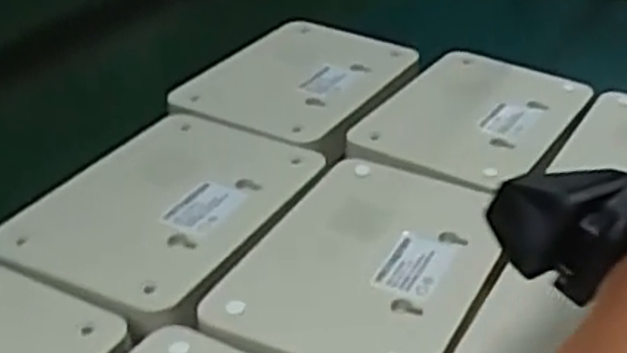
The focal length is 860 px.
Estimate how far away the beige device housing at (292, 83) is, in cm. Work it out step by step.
Edges: (168, 103), (418, 54)
True size ≈ 15.8 cm
Apparent size = √((418 − 168)² + (103 − 54)²) = 255 px
Distance from the camera = focal length × true size ÷ apparent size = 860 × 15.8 ÷ 255 = 53.3 cm
